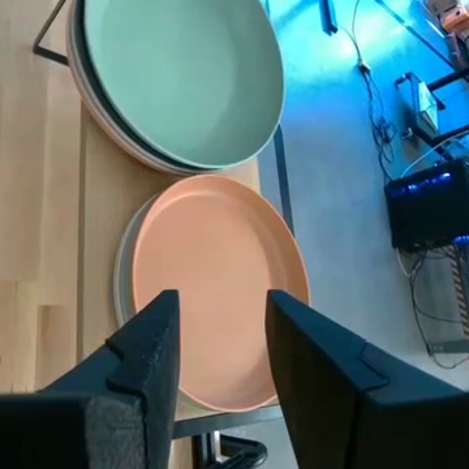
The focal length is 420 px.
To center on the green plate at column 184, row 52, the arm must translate left.
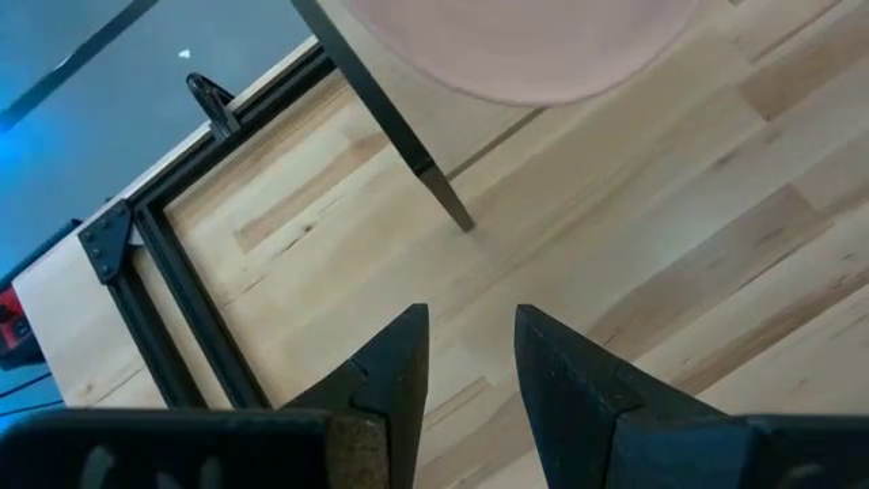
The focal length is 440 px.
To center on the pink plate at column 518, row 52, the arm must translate right.
